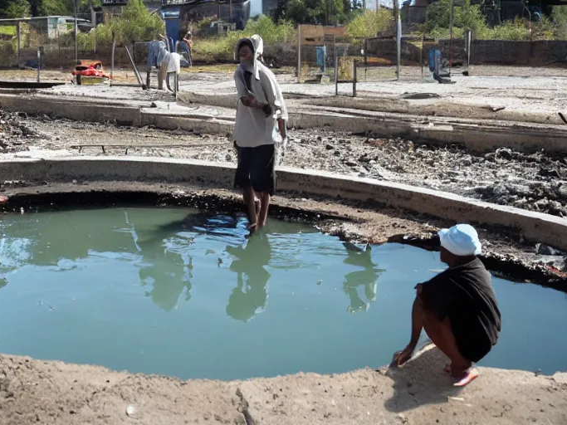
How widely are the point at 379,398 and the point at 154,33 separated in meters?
41.3

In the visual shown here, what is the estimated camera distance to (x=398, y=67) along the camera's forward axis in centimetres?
2360

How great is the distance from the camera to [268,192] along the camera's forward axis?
700 cm

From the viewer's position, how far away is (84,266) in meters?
6.42

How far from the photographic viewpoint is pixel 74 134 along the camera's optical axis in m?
12.0

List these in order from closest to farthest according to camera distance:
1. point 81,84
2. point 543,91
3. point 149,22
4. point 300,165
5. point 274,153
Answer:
1. point 274,153
2. point 300,165
3. point 543,91
4. point 81,84
5. point 149,22

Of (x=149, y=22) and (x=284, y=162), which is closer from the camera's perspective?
(x=284, y=162)

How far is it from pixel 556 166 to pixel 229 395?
699cm

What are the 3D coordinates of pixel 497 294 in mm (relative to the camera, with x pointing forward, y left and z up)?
(5790, -1674, -639)

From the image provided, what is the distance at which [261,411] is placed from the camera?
135 inches

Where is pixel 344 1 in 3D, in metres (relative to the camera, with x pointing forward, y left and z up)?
(52.17, -4.28, 14.91)

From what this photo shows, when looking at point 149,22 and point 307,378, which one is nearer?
point 307,378

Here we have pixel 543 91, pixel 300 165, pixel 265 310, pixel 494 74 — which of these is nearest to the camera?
pixel 265 310

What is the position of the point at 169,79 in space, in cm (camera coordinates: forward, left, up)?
(2303, 355, 416)

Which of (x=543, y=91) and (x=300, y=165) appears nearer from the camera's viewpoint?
(x=300, y=165)

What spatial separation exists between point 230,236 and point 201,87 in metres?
14.3

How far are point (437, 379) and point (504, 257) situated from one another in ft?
9.10

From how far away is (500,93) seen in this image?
60.1ft

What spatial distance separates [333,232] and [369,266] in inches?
34.6

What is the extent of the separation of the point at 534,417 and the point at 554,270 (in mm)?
2795

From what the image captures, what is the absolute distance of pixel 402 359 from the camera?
400cm

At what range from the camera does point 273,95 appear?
22.0ft

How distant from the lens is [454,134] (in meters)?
10.9
